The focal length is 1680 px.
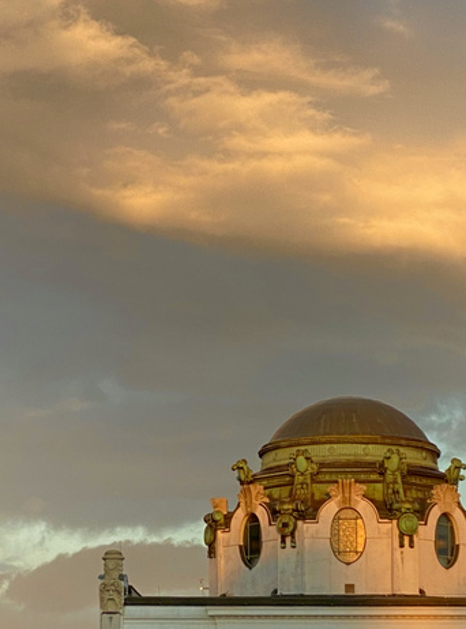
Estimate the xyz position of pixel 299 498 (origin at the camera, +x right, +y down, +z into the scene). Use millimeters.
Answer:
(2817, 7862, 71266)

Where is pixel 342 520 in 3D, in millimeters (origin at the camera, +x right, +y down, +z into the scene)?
(4494, 8452, 68504)

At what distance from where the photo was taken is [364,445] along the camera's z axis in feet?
243

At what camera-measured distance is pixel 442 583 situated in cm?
6848

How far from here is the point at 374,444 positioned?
244 ft

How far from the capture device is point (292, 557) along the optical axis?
6804cm

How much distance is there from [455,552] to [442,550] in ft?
1.87

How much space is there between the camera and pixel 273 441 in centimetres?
7597

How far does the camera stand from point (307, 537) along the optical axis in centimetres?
6830

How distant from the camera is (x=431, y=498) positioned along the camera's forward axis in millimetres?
70516

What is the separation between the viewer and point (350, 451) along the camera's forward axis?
74.0 meters

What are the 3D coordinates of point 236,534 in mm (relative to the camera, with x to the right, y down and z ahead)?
(150, 9406, 71413)

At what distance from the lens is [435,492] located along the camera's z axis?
70.4 meters
